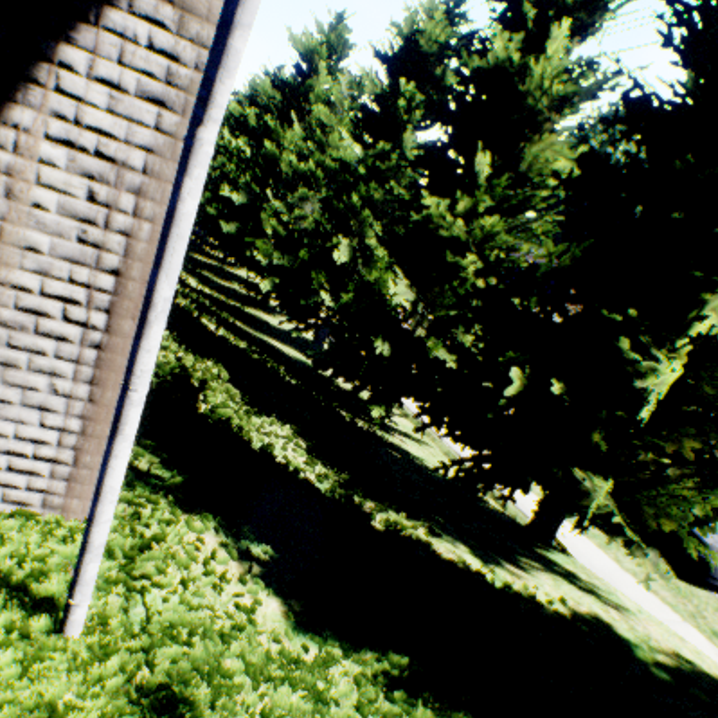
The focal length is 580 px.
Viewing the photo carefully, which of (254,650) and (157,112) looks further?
(254,650)

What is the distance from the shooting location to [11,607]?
2744 millimetres

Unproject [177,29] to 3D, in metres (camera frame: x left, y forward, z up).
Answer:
(0.95, 3.05, 1.68)

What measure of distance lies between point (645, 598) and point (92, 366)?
9928mm

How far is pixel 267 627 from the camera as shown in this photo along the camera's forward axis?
3.70 m

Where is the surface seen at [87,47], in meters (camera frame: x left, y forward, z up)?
(1.38, 2.93, 1.56)

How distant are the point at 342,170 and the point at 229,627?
52.0 feet

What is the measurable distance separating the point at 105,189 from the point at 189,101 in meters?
0.66

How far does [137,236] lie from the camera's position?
327cm

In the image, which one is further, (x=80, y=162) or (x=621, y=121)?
(x=621, y=121)

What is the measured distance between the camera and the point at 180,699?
2.59 meters

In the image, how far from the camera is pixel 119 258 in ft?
10.7

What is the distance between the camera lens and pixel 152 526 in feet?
13.2

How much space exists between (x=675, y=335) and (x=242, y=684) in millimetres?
6383

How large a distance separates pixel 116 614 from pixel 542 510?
22.4 feet

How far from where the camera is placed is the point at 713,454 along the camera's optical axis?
7737mm

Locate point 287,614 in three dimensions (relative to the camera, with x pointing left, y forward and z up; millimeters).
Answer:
(518, 3944, -1835)

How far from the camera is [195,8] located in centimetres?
306

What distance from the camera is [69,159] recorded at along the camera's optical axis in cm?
303

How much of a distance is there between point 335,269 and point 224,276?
16873mm

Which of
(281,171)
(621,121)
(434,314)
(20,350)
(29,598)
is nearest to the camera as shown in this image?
(29,598)

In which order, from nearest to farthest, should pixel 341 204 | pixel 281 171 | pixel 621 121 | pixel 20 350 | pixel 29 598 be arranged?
1. pixel 29 598
2. pixel 20 350
3. pixel 621 121
4. pixel 341 204
5. pixel 281 171

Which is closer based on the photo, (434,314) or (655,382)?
(655,382)
